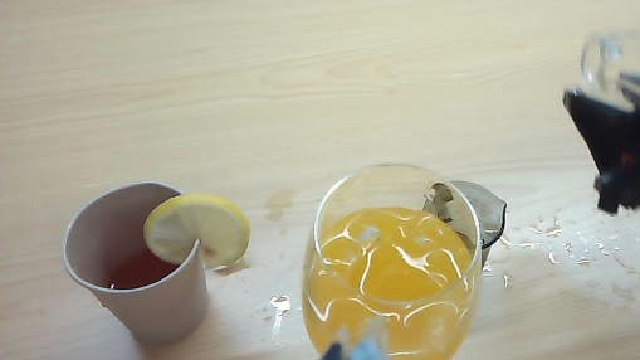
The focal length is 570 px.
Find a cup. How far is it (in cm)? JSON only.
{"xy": [159, 297], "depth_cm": 32.3}
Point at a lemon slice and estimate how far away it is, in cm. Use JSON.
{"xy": [184, 219], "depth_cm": 32.7}
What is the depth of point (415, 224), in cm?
26.1
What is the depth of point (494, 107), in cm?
56.1
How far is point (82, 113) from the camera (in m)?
0.512
